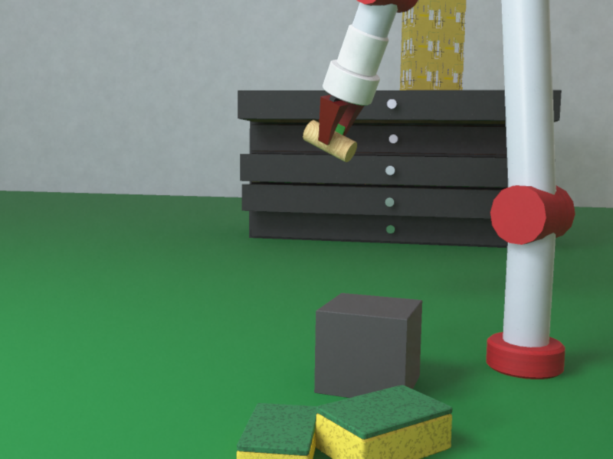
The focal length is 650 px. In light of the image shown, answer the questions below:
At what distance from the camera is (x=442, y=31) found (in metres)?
1.96

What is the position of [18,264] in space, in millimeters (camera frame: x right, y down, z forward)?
(-660, 80, 1486)

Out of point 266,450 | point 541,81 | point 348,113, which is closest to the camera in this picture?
point 266,450

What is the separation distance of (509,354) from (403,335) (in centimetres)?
17.9

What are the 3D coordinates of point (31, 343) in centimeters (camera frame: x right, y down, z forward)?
(-37.3, 15.6, 88.0)

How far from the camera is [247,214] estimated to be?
2767 millimetres

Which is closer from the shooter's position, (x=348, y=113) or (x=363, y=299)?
(x=363, y=299)

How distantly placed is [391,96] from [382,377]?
3.819 ft

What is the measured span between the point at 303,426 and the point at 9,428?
0.929 ft

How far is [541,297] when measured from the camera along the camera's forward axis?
77.6cm

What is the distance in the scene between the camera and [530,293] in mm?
775

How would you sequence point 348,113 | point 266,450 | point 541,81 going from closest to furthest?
point 266,450, point 541,81, point 348,113

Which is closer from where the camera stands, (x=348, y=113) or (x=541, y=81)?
(x=541, y=81)

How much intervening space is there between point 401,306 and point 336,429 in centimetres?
21.3

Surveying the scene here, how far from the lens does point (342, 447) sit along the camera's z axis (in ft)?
1.79

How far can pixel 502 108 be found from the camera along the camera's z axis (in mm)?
1677

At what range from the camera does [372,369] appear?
69.0cm

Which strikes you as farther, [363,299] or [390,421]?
[363,299]

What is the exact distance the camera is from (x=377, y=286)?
1300 millimetres

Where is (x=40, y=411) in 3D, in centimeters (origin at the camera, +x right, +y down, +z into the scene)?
(-26.8, 18.4, 65.4)

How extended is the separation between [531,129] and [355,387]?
363 millimetres

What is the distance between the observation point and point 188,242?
1.88m

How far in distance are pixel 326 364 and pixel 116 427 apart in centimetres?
22.5
